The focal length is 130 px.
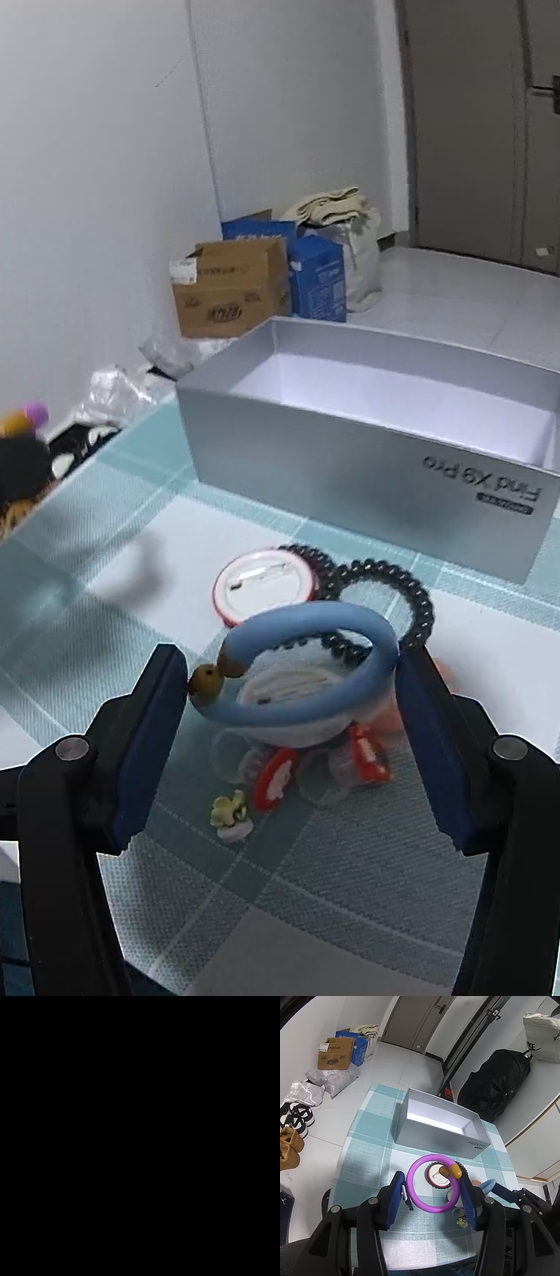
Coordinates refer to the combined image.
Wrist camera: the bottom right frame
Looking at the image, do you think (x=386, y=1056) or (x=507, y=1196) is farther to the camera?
(x=386, y=1056)

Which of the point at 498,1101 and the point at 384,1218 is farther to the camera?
the point at 498,1101

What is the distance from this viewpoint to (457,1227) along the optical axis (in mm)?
171

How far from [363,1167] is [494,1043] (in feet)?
3.88

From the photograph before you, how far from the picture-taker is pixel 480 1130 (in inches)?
11.23

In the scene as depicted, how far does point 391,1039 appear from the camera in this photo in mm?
1894

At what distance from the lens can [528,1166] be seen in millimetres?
682

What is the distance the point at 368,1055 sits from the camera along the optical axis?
48.01 inches

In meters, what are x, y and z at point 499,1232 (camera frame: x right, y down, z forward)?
(0.037, 0.046, 0.043)

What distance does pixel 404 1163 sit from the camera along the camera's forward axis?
0.712 feet

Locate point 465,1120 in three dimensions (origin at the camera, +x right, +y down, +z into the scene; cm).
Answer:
(11.4, -4.1, 32.0)

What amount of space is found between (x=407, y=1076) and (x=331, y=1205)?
4.574ft

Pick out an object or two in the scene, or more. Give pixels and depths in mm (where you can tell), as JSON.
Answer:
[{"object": "open silver box", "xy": [441, 1123], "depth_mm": 321}, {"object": "teal checked tablecloth", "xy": [366, 1142], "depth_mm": 212}, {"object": "purple ring bracelet", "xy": [414, 1193]}, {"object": "black backpack", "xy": [497, 1086], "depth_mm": 470}]

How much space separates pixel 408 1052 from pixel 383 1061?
0.78 metres

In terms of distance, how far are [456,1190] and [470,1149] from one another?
0.17 m

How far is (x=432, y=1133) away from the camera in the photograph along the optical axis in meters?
0.22

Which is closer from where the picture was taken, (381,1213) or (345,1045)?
(381,1213)

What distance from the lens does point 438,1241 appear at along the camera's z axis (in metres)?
0.15
